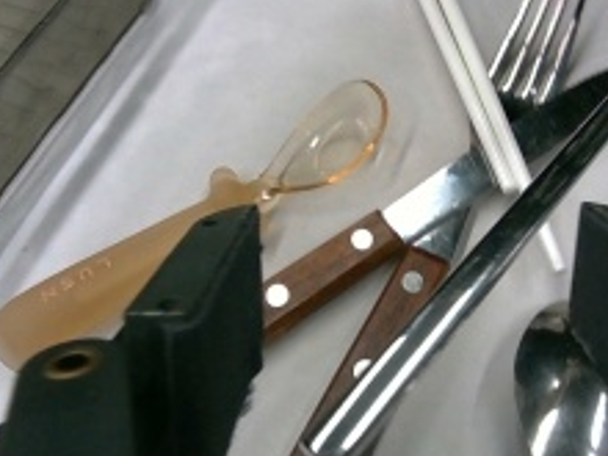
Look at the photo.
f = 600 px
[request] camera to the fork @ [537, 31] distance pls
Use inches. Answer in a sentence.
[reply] The camera sees the fork @ [537, 31] at a depth of 7.9 in.
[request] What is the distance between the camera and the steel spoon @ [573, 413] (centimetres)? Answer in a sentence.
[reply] In this image, the depth of the steel spoon @ [573, 413] is roughly 13.4 cm.
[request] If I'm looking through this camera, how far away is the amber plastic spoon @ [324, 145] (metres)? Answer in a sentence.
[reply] The amber plastic spoon @ [324, 145] sits 0.195 m from the camera.
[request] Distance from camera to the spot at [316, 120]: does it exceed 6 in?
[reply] yes
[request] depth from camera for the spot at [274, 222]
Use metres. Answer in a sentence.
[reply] The spot at [274, 222] sits 0.186 m from the camera.
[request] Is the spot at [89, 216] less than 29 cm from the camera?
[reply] yes
